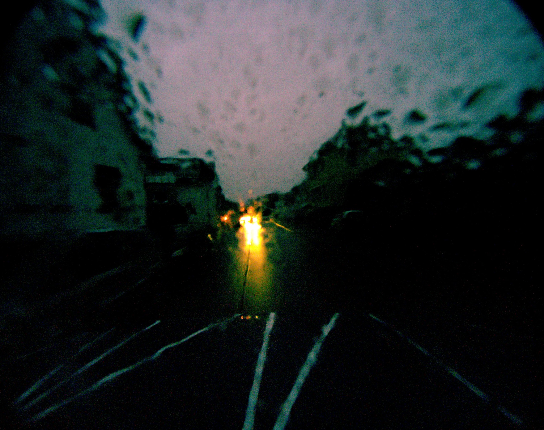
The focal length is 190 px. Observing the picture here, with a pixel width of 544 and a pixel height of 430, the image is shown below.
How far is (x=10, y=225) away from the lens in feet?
13.7

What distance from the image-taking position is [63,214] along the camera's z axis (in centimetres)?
527

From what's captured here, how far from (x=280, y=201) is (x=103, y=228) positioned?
63.4 metres

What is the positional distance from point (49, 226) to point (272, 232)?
13.8 m

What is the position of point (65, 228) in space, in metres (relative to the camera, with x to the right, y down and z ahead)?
(-5.84, 0.31, 5.36)

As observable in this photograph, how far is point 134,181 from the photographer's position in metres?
8.65

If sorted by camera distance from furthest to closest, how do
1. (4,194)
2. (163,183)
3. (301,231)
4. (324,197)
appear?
(163,183), (324,197), (301,231), (4,194)

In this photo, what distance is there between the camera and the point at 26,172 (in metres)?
4.49

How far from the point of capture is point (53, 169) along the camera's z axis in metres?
5.11

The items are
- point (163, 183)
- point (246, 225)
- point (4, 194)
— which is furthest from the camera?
point (246, 225)

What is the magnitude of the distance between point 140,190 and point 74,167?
11.0 feet

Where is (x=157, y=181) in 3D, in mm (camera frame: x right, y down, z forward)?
(-14476, -4473, 23915)

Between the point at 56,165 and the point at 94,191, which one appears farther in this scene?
the point at 94,191

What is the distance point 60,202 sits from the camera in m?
5.25

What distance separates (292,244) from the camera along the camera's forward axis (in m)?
10.1

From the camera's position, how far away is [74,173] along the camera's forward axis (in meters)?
5.71

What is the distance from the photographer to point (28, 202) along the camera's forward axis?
4.52 metres

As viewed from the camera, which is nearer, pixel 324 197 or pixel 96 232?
pixel 96 232

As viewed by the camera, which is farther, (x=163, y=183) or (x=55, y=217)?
(x=163, y=183)

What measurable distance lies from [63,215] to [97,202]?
133cm

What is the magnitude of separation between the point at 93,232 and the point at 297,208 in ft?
113

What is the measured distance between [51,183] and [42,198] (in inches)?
18.2

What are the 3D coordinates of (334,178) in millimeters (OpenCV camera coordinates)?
(5745, -3562, 17869)
